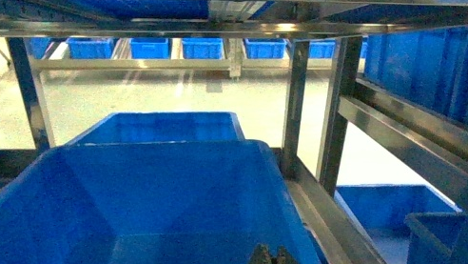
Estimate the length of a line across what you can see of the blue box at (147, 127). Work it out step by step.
Physical size ≈ 33.6 cm
Endpoints: (88, 129), (239, 124)
Size in the image = √((239 - 88)² + (129 - 124)²) = 151 px
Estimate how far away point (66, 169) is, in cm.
58.7
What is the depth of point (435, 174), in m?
0.558
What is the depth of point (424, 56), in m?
0.725
